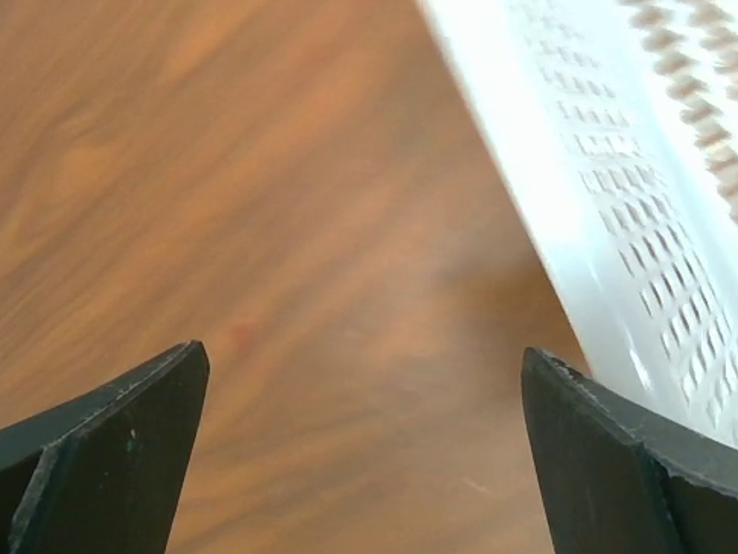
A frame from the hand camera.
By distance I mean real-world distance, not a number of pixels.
1. how far apart the spot at (655, 159) and the spot at (312, 146)
about 6 in
2. Quick check: how far is the spot at (113, 69) from the spot at (168, 137)?
about 2 in
3. What is the depth value of the spot at (655, 159)?
about 8 in
